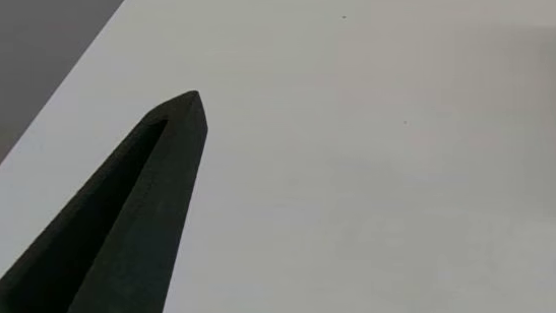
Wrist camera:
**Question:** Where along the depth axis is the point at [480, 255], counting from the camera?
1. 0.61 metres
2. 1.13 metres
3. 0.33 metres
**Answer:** 3

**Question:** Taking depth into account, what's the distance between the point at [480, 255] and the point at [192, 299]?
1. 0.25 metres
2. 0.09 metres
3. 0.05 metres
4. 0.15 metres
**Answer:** 4

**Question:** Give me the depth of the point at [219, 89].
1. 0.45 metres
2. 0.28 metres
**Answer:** 1

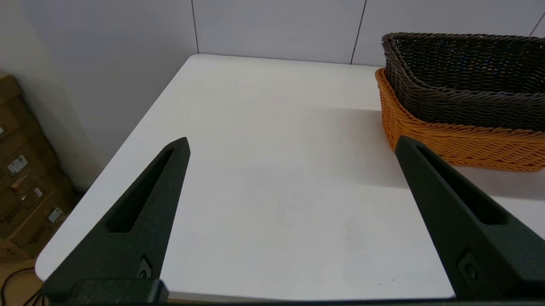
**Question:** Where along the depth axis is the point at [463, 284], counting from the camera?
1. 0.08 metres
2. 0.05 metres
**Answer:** 1

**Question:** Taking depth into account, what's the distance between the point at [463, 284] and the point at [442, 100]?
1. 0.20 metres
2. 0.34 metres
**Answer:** 2

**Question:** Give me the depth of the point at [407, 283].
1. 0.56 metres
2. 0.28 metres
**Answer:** 2

